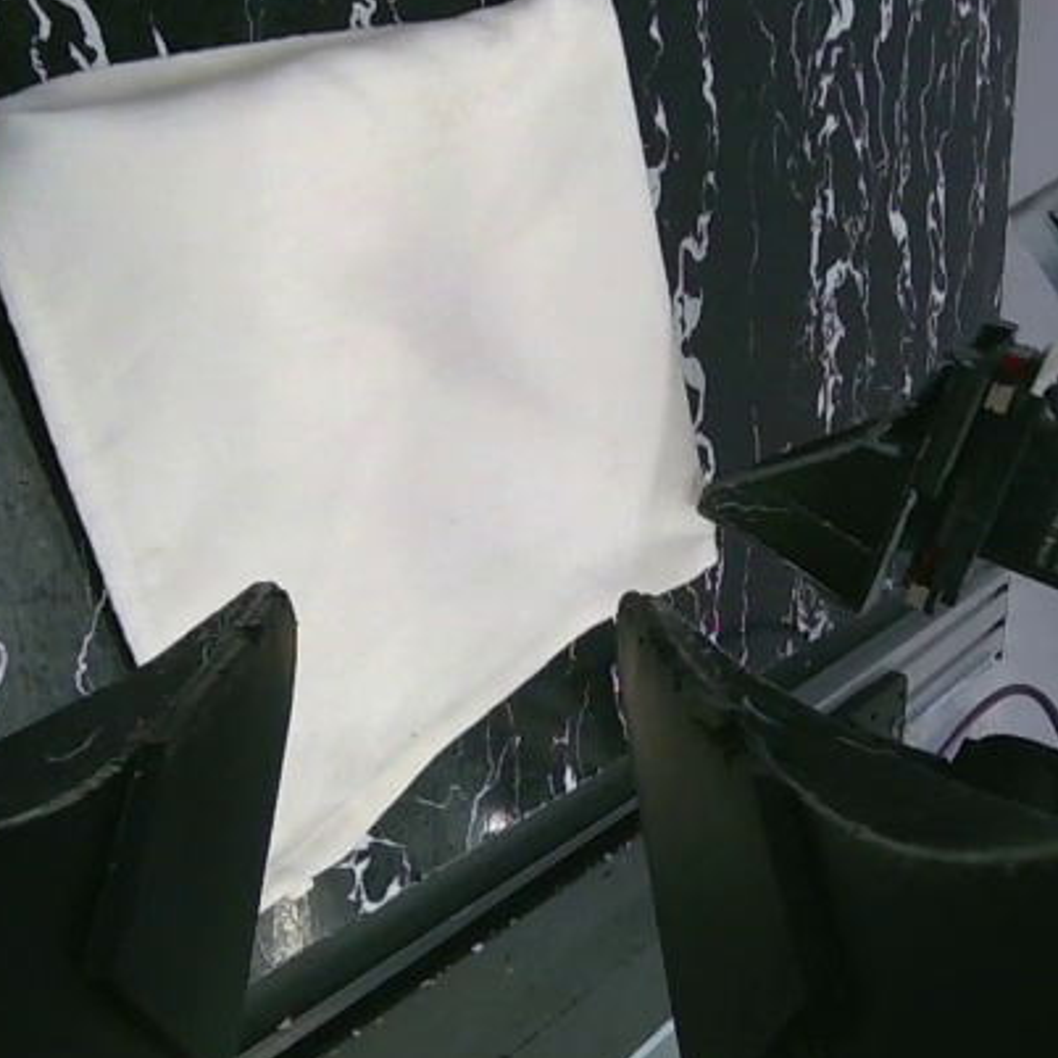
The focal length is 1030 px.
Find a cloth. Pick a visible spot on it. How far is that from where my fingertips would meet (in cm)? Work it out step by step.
Where the fingertips would meet: pixel (461, 606), depth ≈ 14.9 cm
Cloth: pixel (332, 285), depth ≈ 31.7 cm
Forward = object depth - fingertip depth = 31.7 - 14.9 = 16.8 cm
Right of the fingertips ≈ -4.2 cm
Down from the fingertips ≈ -7.7 cm
Total distance = √(forward² + right² + down²) = √(16.8² + (-4.2)² + (-7.7)²) = 19.0 cm
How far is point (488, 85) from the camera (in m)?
0.335
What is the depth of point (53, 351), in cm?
25.6
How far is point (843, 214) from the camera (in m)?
0.550
